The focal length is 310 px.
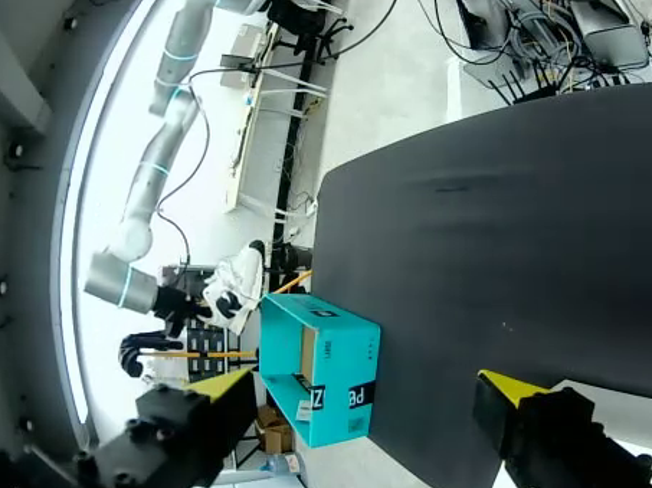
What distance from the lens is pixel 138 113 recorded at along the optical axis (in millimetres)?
2755

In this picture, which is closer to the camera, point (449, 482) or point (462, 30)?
point (449, 482)

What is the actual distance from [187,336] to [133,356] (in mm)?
653

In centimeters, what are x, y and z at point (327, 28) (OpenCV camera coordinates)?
(-7.2, -278.5, 318.6)

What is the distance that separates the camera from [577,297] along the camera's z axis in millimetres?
278

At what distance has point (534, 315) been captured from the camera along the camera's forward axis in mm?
331

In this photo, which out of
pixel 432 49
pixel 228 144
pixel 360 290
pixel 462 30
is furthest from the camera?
pixel 228 144

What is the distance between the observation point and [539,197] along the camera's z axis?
1.130 ft

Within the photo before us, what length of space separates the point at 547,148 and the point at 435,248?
26.6 cm

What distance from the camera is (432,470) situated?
17.00 inches

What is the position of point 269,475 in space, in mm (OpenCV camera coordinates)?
(-723, 2566, 2642)

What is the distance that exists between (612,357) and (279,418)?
11.929 feet

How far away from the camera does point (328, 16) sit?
327.9cm

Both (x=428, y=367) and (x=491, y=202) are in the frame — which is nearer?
(x=491, y=202)

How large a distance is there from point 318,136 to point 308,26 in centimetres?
125.8

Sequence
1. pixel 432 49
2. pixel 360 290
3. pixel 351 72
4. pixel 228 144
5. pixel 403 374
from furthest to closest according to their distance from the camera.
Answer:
1. pixel 228 144
2. pixel 351 72
3. pixel 432 49
4. pixel 360 290
5. pixel 403 374

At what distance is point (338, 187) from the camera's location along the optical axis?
2.885 ft

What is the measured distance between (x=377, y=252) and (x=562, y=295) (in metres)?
0.423

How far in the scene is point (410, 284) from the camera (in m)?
0.568

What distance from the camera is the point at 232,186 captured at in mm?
2953

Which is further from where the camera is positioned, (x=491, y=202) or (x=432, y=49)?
(x=432, y=49)

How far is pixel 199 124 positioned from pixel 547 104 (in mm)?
3466

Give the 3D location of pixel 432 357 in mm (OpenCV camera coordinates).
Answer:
(188, 202, 490)
